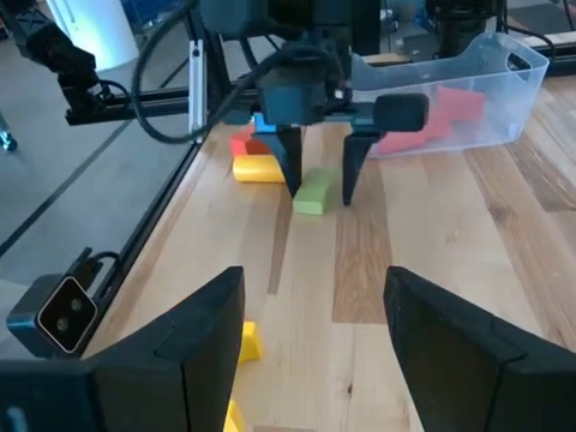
Relative to my fingertips, how far to the side is the yellow block near x=251, y=353? Use a full sentence.
Answer: Relative to the jaws, the side-to-side position of the yellow block near x=251, y=353 is 1.1 in left.
Give the vertical distance between the gripper's pointing direction and the yellow block near x=251, y=353 in the hand-mounted camera view. Use a full sentence.
Answer: Looking through the wrist camera, the vertical separation between the gripper's forward line and the yellow block near x=251, y=353 is 4.7 in down.
